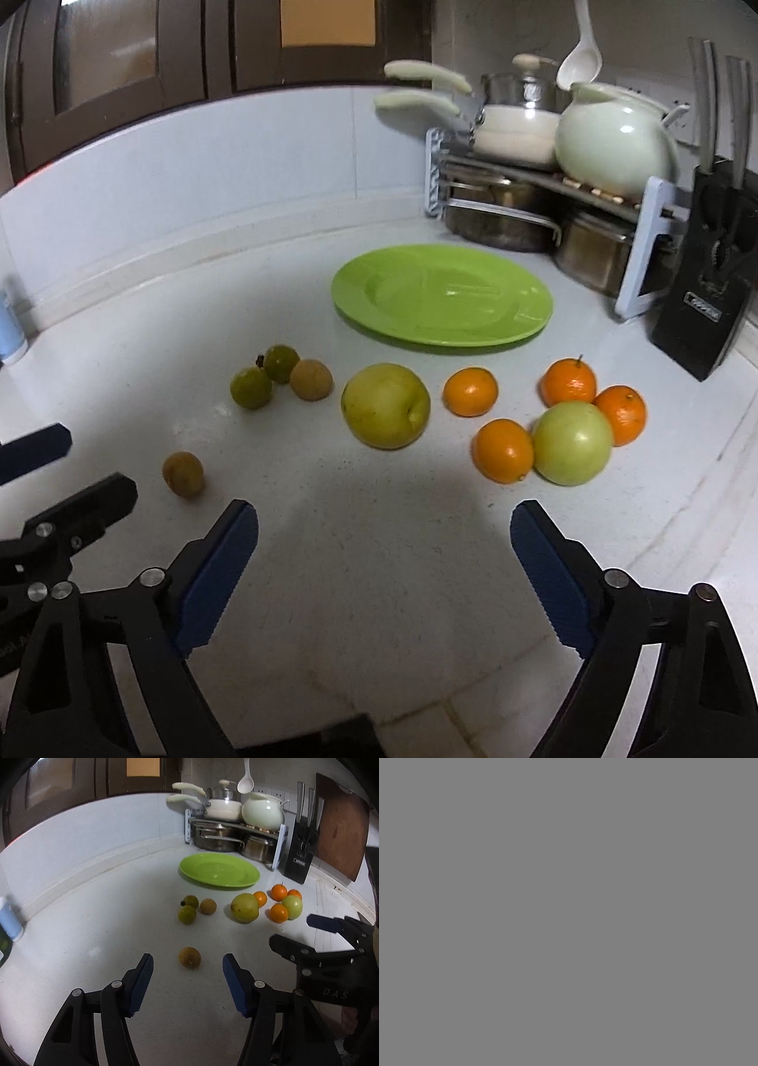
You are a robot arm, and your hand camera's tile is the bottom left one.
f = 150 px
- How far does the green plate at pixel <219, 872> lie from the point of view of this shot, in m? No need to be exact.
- ~0.38m.
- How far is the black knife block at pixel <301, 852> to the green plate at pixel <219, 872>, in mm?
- ~294mm.
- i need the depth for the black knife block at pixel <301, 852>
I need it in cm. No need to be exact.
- ~32cm.
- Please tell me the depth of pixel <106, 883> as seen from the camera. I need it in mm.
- ~355mm.
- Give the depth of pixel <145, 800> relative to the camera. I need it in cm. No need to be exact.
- ~37cm.
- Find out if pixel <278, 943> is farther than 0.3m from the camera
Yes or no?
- No.
